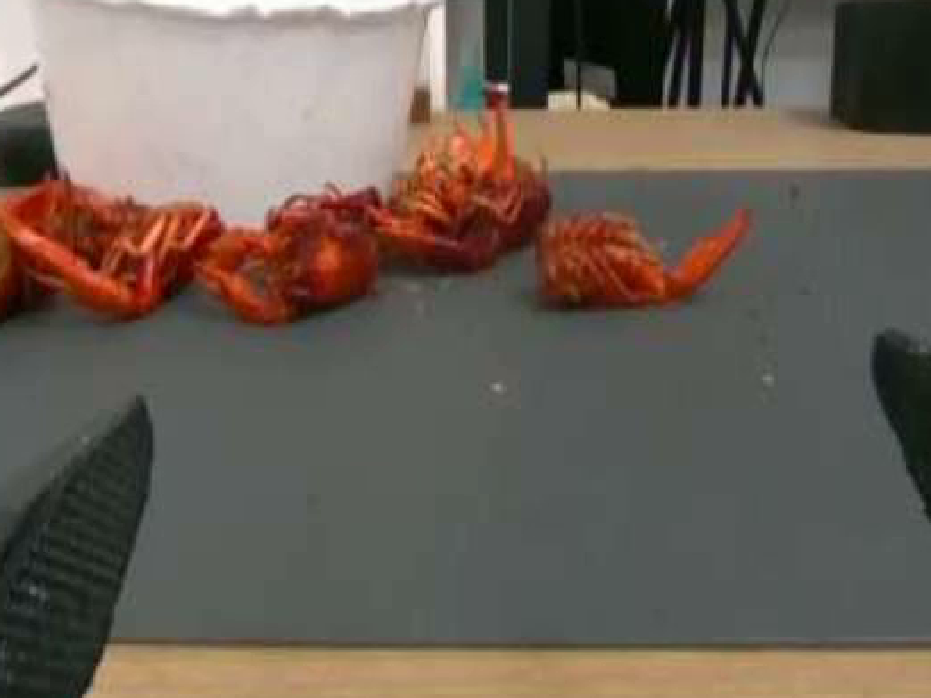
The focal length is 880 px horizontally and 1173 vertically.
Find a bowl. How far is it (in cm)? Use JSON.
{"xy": [236, 74], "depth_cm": 38.3}
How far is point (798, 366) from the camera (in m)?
0.302
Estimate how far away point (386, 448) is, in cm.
26.0
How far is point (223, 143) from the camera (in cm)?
39.5
